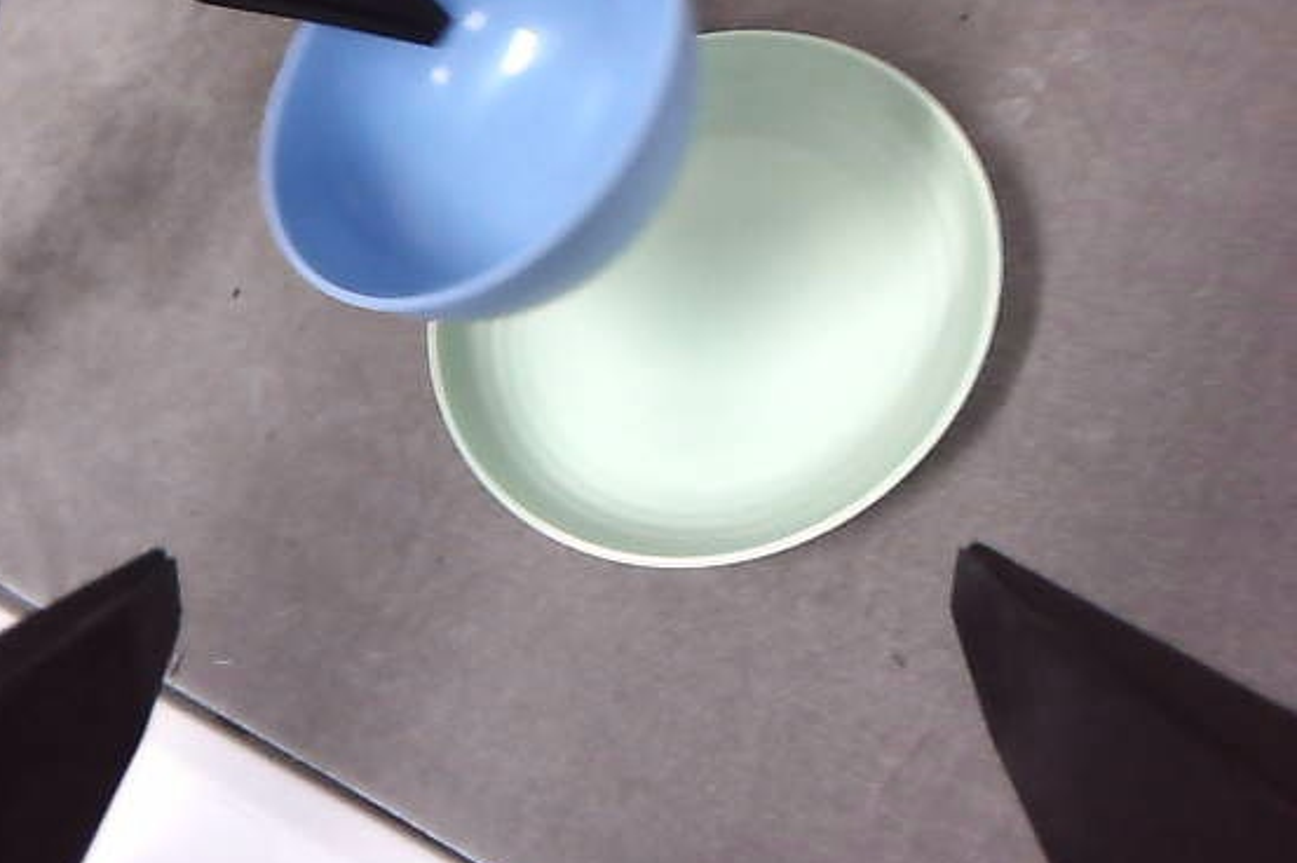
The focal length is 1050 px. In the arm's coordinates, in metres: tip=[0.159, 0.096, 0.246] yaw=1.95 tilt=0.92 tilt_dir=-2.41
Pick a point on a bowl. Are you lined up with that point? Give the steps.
Bowl: at (479, 123)
Going straight down, the gripper lands at: (882, 762)
Offset right in the picture: about -0.088 m
Offset up in the picture: about 0.186 m
Picture right, in the arm's axes = (cos(yaw), sin(yaw)) = (cos(1.95), sin(1.95)) = (-0.370, 0.929)
Picture up, in the arm's axes = (-sin(yaw), cos(yaw)) = (-0.929, -0.370)
Move = offset right * picture right + offset up * picture up = -0.088 * (-0.370, 0.929) + 0.186 * (-0.929, -0.370) = (-0.140, -0.151) m
Goal = tip + move = (0.159, 0.096) + (-0.140, -0.151) = (0.019, -0.055) m
Distance to move = sqrt((-0.140)^2 + (-0.151)^2) = 0.206 m
Lined up (within 0.02 m)? 0.206 >= 0.02, so no
